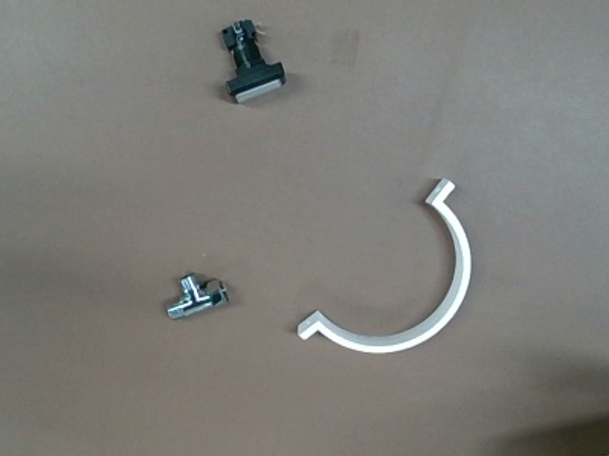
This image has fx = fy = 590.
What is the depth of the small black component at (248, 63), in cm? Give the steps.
Actual size: about 6.3 cm
Edges: (233, 24), (261, 94)
Size in the image = sqrt((261 - 233)^2 + (94 - 24)^2) = 75 px
Depth = focal length * actual size / size in the image = 590 * 6.3 / 75 = 49.6 cm
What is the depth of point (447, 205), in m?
0.538
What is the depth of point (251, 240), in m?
0.556
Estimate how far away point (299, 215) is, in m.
0.548
